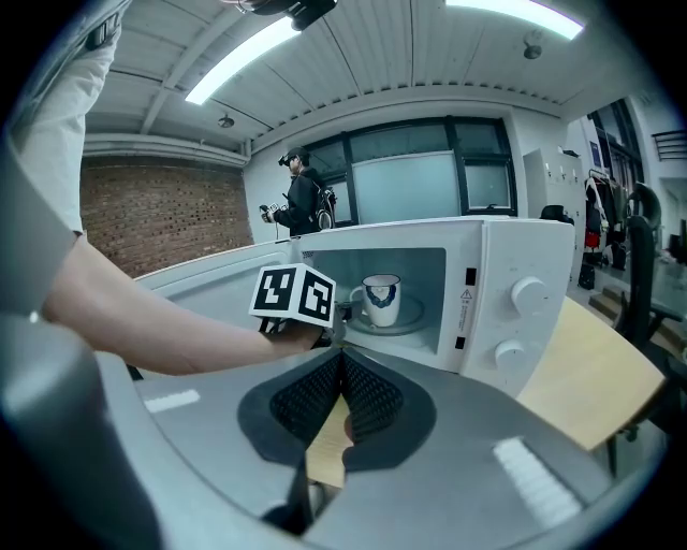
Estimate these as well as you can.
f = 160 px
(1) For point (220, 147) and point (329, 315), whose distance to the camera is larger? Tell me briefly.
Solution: Looks like point (220, 147).
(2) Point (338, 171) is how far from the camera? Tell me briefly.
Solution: Roughly 8.0 feet from the viewpoint.
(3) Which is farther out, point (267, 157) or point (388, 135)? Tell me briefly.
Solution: Point (267, 157).
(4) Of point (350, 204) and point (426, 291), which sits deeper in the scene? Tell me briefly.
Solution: It would be point (350, 204).
